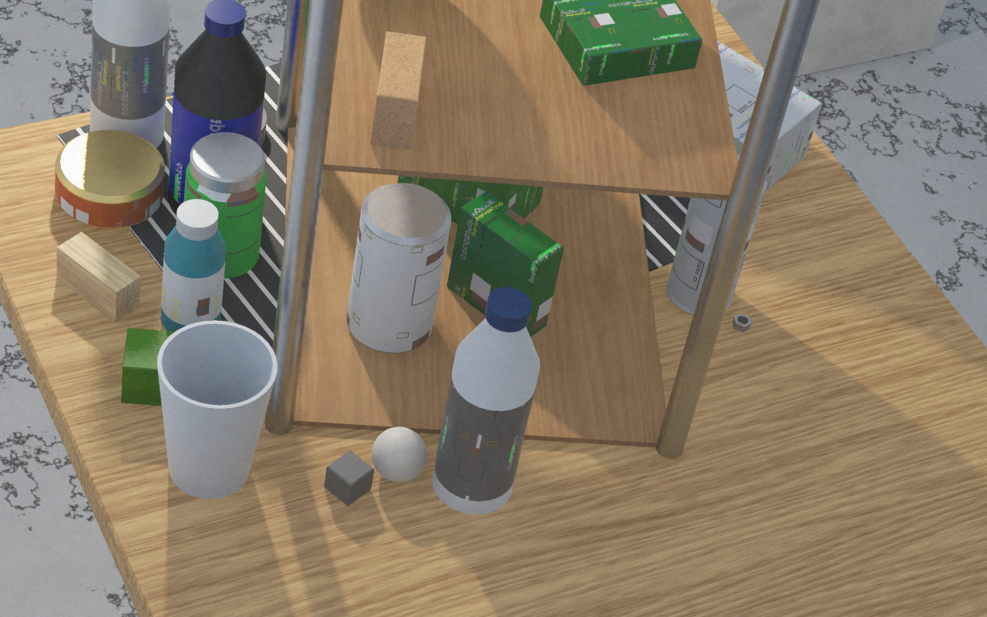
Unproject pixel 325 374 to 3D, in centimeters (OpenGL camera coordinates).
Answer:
(-12.5, -4.9, -172.5)

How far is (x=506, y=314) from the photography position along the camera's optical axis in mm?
1539

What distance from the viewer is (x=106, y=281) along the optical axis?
1723 millimetres

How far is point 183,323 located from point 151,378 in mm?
72

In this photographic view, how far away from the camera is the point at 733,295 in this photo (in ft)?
6.089

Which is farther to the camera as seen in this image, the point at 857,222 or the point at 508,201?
the point at 857,222

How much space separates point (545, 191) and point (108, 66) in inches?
14.54

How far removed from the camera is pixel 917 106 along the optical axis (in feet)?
10.427

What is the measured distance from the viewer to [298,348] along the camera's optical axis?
5.328ft

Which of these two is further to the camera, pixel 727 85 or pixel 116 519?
pixel 727 85

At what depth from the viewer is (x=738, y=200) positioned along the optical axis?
153.7 cm

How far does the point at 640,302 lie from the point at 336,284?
0.241 meters

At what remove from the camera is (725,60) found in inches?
77.26

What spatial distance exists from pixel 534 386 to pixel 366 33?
0.895 feet

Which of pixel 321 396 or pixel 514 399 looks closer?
pixel 514 399

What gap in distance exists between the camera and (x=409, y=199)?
1692 millimetres

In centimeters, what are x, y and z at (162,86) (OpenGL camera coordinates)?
(-26.4, 17.7, -183.8)
